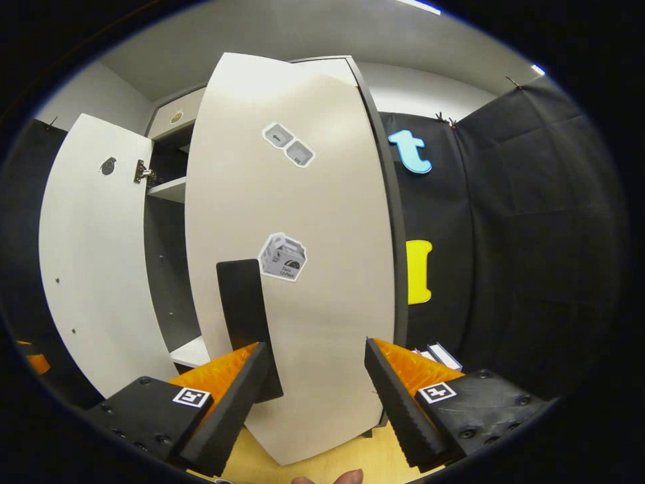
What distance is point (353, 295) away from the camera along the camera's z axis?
0.962 ft

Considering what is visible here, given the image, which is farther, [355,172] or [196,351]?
[196,351]

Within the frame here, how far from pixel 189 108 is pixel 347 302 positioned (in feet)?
1.839

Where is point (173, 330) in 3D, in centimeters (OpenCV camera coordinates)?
(-36.5, 24.6, 39.4)

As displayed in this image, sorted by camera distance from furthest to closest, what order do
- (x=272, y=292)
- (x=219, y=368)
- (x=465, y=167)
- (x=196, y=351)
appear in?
1. (x=465, y=167)
2. (x=196, y=351)
3. (x=272, y=292)
4. (x=219, y=368)

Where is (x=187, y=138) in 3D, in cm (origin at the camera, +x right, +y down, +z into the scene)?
(-32.3, -29.1, 39.3)

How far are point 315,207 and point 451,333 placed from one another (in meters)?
1.110

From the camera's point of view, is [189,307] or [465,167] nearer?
[189,307]

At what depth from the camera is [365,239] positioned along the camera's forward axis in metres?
0.295

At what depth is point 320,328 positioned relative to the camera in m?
0.290

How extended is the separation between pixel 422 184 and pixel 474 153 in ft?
1.273

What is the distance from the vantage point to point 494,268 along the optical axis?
2.510 feet

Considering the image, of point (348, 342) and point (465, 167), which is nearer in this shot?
point (348, 342)

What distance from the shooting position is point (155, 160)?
36.3 centimetres

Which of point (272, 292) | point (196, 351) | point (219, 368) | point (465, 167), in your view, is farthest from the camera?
point (465, 167)

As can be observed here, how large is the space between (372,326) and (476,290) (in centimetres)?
92.3

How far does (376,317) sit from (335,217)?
6.91 inches

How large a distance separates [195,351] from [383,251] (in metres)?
0.508

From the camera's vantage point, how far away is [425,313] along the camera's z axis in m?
0.922

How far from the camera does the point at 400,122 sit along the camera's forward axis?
0.950m

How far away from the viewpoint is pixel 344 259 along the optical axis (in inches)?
11.55

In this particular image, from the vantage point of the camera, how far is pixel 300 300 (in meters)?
0.289

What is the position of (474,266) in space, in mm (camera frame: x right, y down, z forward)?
(776, 134, 897)
